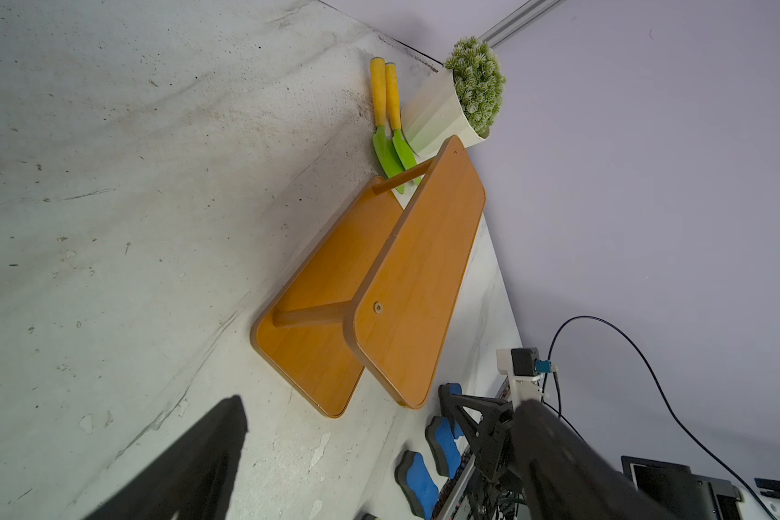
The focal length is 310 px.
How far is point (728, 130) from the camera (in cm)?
51.6
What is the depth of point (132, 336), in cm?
22.8
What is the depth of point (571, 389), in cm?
73.2
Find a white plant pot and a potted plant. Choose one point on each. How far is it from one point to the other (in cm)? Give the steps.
White plant pot: at (432, 117), depth ≈ 51.7 cm
Potted plant: at (456, 102), depth ≈ 48.3 cm
Offset in the image plane ≈ 3.4 cm
Depth offset = 51.7 − 48.3 = 3.4 cm
Straight-line distance = √(offset in the image plane² + depth offset²) = √(3.4² + 3.4²) = 4.8 cm
